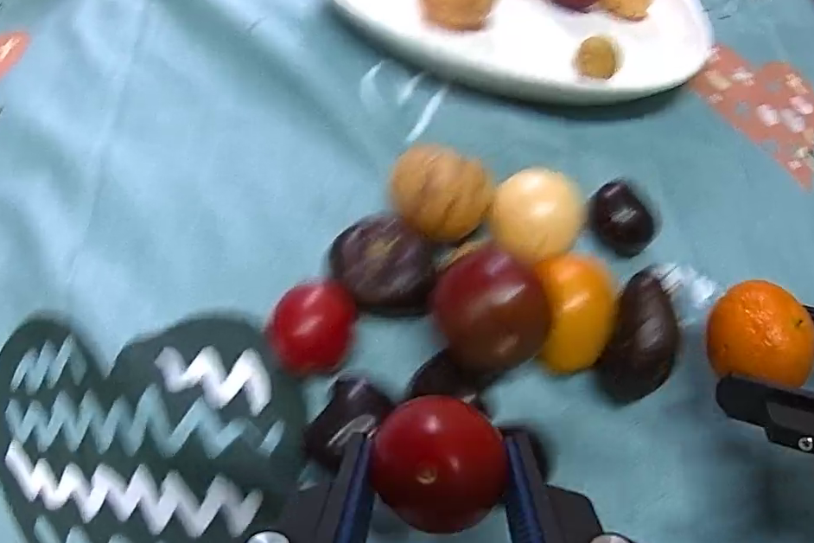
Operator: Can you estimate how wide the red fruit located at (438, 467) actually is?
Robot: around 30 mm
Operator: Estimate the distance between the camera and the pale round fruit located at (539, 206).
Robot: around 196 mm
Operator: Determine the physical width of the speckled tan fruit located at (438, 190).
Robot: around 38 mm
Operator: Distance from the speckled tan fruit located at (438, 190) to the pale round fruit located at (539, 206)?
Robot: around 39 mm
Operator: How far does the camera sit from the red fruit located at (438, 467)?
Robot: around 105 mm
